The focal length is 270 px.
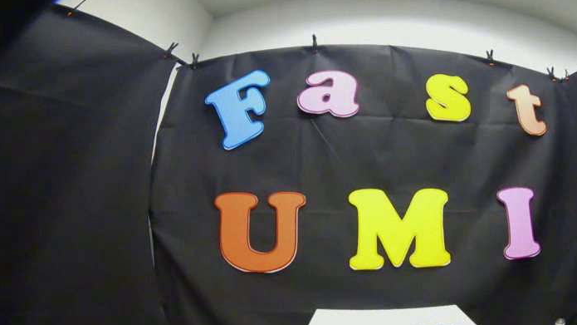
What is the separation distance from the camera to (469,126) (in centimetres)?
81.6

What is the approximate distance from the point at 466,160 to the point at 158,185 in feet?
3.63

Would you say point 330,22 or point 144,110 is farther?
point 330,22

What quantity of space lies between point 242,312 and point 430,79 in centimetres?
118.3

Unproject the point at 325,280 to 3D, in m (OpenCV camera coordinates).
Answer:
(0.102, 0.410, 0.738)

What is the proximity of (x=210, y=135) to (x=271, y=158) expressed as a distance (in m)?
0.26

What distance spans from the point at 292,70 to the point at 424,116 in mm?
537

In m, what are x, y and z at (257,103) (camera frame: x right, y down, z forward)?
(-0.120, -0.248, 0.963)

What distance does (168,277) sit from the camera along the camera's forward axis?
2.600 ft

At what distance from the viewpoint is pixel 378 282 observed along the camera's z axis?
28.06 inches

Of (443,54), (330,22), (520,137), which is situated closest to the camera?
(520,137)

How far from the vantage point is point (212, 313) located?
0.74 meters

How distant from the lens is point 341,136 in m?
0.88

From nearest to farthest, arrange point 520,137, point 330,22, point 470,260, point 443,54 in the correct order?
point 470,260 < point 520,137 < point 443,54 < point 330,22

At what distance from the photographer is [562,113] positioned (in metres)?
0.69

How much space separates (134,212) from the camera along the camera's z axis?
774mm

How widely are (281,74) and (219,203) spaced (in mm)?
585

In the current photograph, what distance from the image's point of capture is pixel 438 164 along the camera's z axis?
79.7cm

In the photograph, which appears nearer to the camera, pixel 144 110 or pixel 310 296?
pixel 310 296

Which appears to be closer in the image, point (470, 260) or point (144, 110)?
point (470, 260)

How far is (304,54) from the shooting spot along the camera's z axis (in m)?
1.02

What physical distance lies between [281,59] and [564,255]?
1.42m

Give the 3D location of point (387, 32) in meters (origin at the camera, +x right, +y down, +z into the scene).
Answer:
(0.384, -0.695, 1.021)
